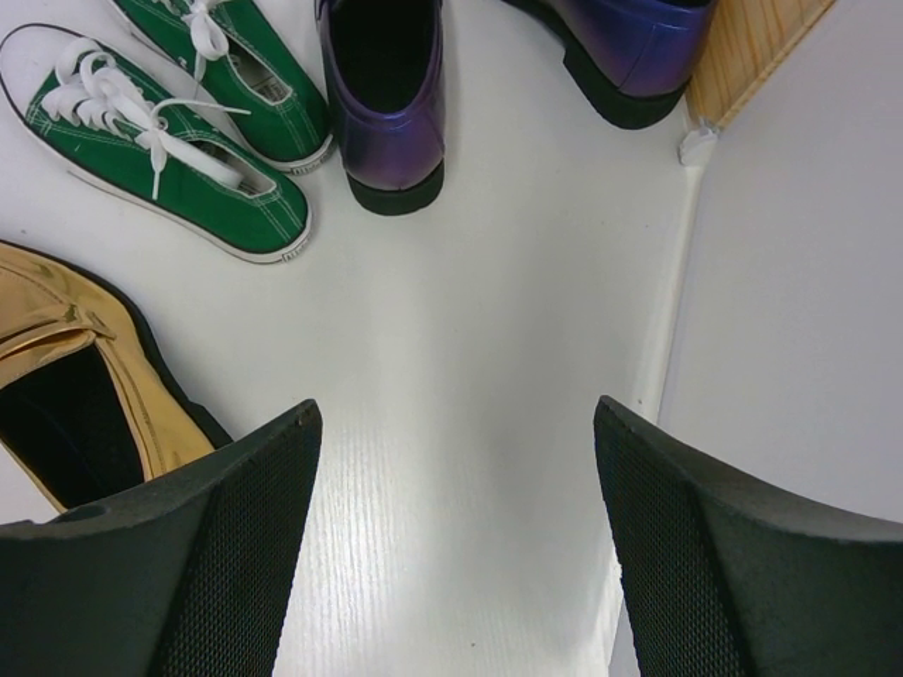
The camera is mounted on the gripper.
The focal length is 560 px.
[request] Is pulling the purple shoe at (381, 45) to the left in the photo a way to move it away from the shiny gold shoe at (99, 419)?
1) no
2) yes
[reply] 1
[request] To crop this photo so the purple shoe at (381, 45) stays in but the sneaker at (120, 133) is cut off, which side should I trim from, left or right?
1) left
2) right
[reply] 1
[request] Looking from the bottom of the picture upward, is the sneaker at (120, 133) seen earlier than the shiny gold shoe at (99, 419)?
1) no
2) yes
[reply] 1
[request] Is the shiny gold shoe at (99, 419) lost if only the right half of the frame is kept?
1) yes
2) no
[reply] 1
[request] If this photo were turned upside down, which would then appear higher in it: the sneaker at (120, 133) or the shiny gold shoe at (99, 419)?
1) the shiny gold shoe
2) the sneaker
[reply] 1
